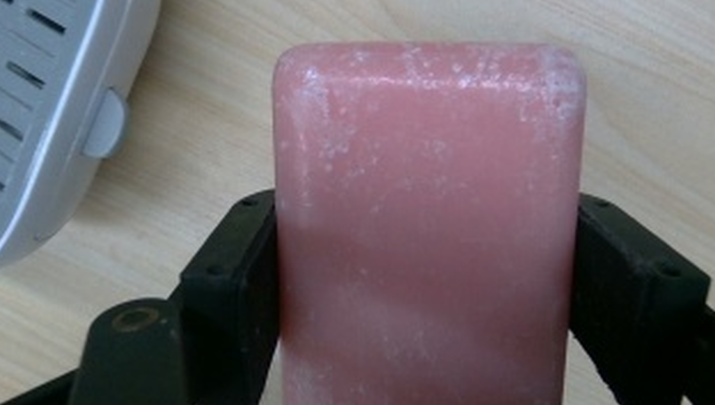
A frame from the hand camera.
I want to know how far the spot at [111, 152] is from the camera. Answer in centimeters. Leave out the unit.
13.5

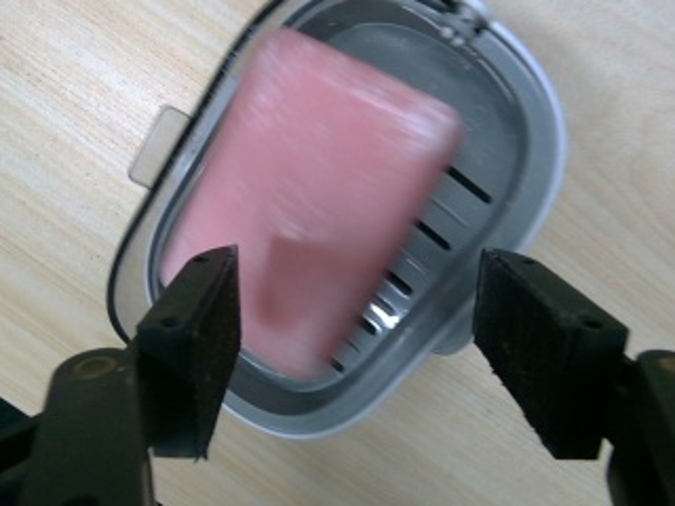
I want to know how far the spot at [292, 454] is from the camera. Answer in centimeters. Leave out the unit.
20.4

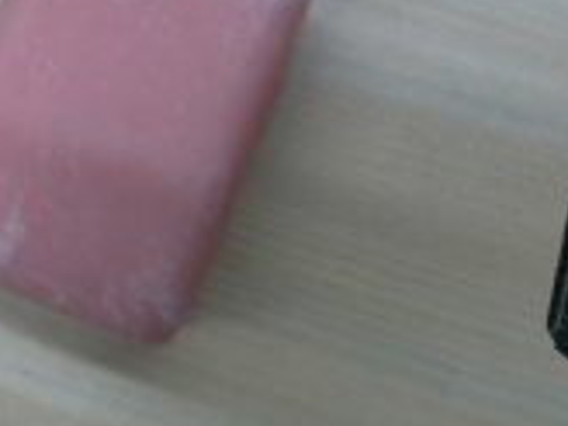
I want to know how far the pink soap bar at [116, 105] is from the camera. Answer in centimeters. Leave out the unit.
12.6

